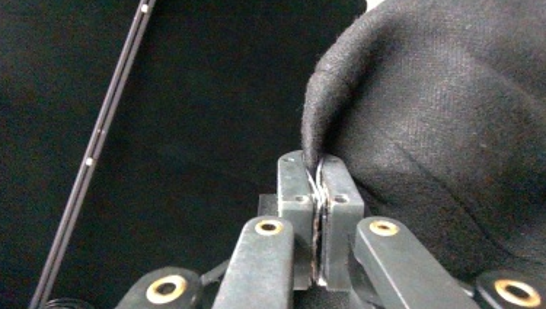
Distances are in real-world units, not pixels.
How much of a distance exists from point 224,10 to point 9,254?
3.631 ft

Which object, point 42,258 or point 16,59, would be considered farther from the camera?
point 42,258

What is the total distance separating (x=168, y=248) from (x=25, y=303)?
49.4 centimetres

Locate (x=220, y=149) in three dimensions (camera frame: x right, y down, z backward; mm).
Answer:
(-206, -20, -1257)

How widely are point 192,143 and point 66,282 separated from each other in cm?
67.3

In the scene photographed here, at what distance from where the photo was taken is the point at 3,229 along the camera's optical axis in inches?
40.78

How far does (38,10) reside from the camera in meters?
0.951

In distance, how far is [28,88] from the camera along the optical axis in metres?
0.980

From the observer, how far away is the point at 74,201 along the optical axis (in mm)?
1070

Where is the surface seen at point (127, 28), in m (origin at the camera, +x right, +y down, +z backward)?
(-0.477, -0.413, -1.046)

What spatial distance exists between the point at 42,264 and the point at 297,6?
1.328 metres

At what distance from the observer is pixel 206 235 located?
1307mm

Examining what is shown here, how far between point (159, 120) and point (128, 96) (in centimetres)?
12.5

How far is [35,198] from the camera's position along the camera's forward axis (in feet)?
3.445

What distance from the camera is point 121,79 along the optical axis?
3.456ft

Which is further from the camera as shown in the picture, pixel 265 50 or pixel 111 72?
pixel 265 50

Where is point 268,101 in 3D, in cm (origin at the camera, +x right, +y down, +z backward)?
(-1.7, -21.6, -129.1)

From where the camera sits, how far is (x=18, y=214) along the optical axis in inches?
41.02

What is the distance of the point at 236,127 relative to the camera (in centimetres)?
126.3

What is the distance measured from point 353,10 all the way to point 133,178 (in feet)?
3.691

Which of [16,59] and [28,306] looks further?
[28,306]
